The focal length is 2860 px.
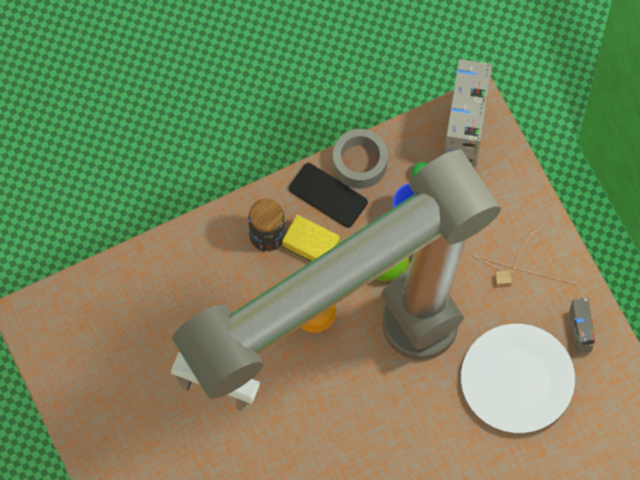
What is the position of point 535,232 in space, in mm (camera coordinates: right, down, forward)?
(414, -14, 5494)

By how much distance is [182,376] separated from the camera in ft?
16.309

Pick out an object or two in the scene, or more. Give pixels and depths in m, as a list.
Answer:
- jar [266, 225]: 5.370 m
- plate [518, 378]: 5.394 m

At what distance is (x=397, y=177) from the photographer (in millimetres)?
5534

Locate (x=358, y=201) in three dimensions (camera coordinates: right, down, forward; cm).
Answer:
(7.4, -7.4, 550.8)

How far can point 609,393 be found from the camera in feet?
17.680

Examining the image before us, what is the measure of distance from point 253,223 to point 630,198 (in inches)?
42.37

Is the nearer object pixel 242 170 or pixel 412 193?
pixel 412 193

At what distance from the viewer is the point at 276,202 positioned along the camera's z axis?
538.6 cm

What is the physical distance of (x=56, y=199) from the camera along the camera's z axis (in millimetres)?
6267

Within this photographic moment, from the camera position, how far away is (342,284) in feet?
15.753

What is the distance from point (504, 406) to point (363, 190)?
508mm

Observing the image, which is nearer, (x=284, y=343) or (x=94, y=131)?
(x=284, y=343)

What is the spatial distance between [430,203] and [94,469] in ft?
3.096

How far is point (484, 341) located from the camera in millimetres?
5403

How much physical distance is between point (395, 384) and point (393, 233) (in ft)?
2.156

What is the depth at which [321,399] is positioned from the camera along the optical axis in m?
5.384
